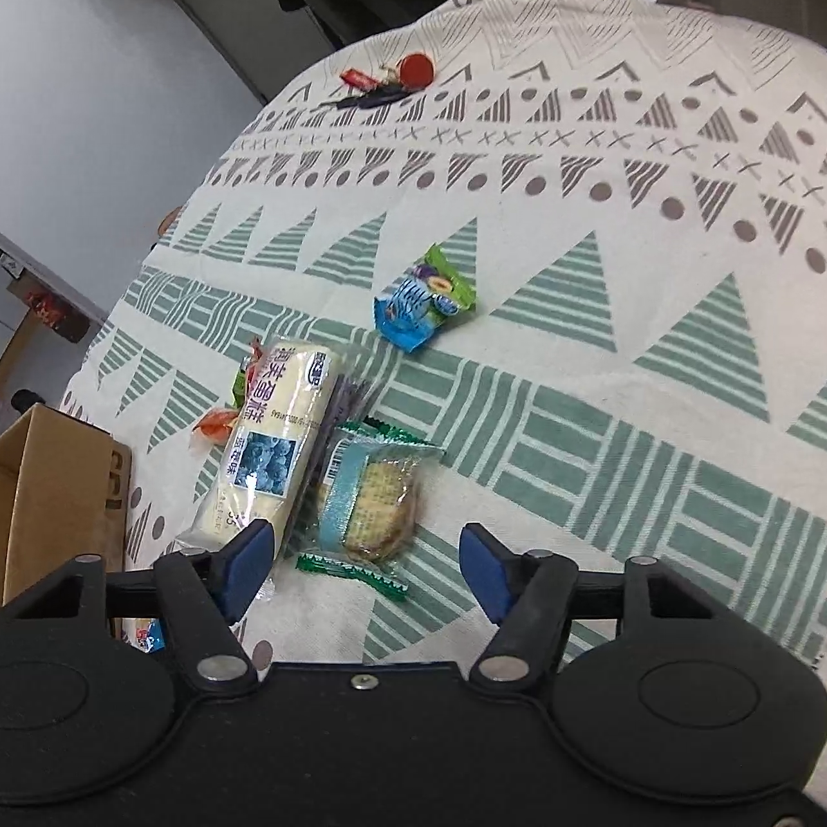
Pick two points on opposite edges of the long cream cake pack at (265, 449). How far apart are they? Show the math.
Real size ≈ 4.2 cm
Edge pixels: (232, 434), (306, 467)
Apparent size = √((306 − 232)² + (467 − 434)²) = 81 px
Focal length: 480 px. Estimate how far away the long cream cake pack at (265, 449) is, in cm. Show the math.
Depth = focal length × real size / apparent size = 480 × 4.2 / 81 = 24.9 cm
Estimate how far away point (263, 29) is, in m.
1.12
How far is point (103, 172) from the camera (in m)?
1.19
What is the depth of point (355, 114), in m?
0.45
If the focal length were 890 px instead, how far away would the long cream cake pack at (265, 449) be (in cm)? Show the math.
Depth = focal length × real size / apparent size = 890 × 4.2 / 81 = 46.1 cm
